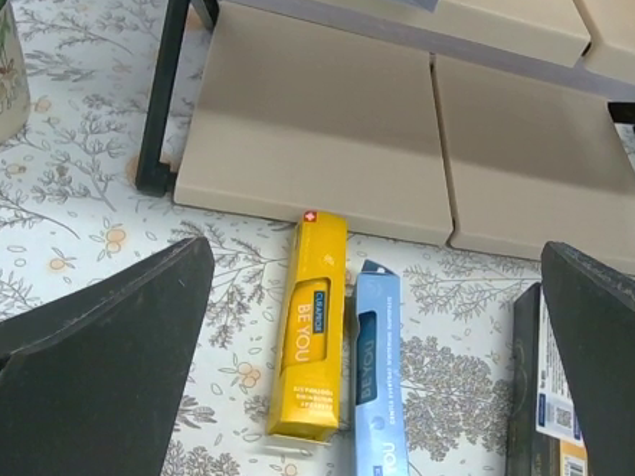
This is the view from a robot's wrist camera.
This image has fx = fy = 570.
Query: To turn away from the fern-printed table cover @ column 53, row 209, should the wrist camera pan left or right?
1) right
2) left
Result: 1
Query: Is the fern-printed table cover @ column 53, row 209 closer to the image's right edge than to its left edge?
1) yes
2) no
Result: 2
